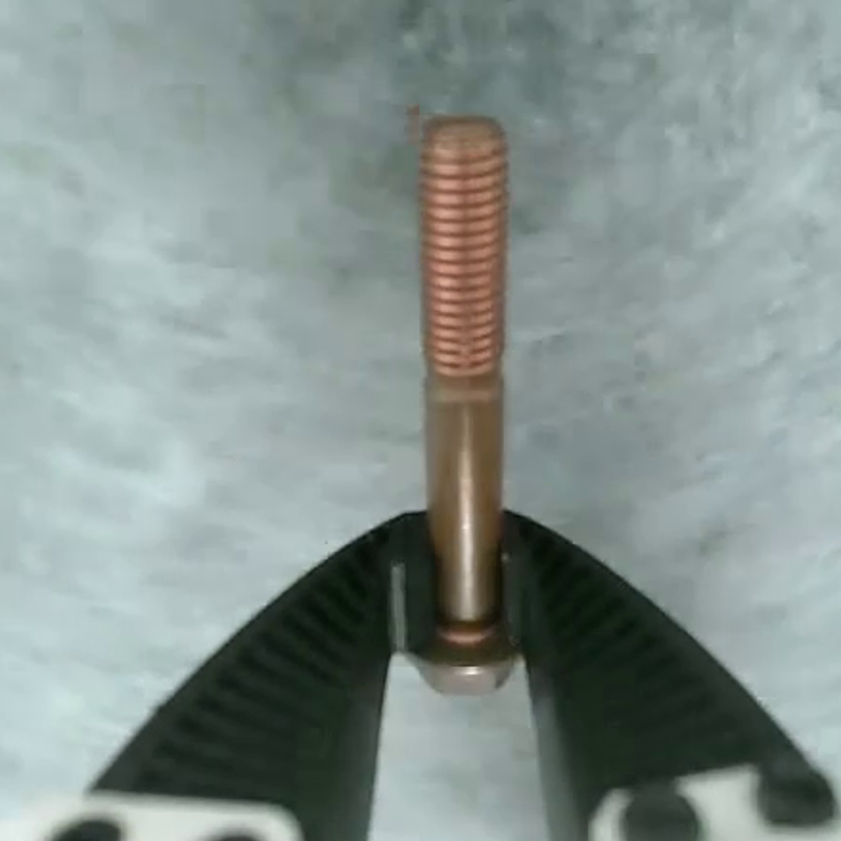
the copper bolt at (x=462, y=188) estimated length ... 0.07 m
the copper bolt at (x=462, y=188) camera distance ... 0.10 m
